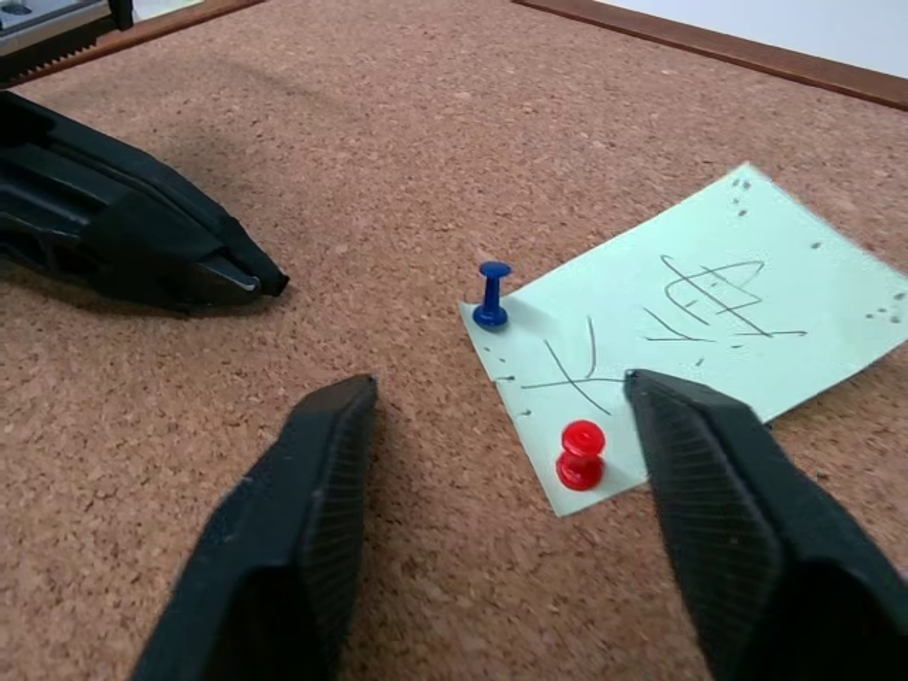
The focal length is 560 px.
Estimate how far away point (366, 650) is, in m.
0.080
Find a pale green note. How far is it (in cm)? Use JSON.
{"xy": [735, 294], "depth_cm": 11.9}
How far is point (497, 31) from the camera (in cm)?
22.7
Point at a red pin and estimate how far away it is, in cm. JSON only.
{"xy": [582, 467], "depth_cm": 9.4}
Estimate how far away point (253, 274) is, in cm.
12.2
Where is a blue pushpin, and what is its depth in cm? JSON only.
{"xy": [490, 315], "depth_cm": 11.7}
